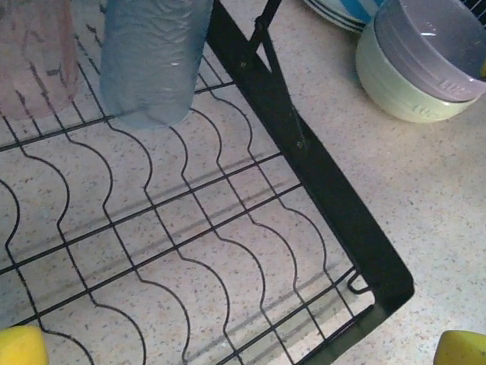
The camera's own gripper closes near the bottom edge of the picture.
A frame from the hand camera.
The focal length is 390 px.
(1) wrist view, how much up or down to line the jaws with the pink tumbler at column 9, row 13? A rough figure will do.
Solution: 71mm up
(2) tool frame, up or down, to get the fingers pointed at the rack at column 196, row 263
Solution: down
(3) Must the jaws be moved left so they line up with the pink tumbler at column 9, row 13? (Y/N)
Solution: Y
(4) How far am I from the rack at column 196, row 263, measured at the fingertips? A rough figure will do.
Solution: 235mm
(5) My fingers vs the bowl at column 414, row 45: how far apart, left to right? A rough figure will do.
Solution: 175mm right
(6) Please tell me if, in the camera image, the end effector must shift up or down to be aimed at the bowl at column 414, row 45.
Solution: up
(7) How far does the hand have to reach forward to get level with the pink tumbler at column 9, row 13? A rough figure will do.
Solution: 208mm
